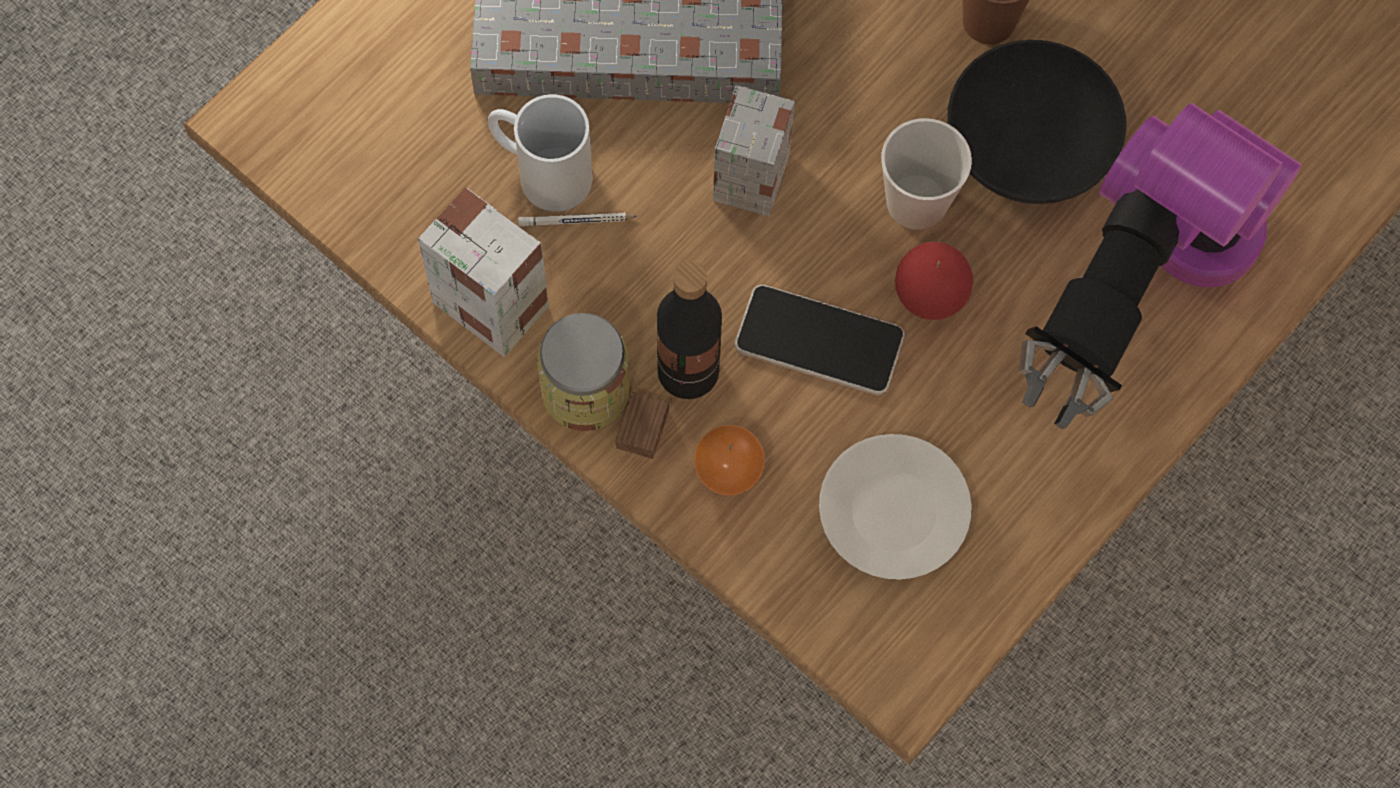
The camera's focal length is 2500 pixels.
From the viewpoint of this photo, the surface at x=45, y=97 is 3.22 metres away.
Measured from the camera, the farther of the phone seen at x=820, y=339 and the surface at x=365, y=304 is the surface at x=365, y=304.
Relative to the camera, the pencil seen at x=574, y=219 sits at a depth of 2.47 metres.
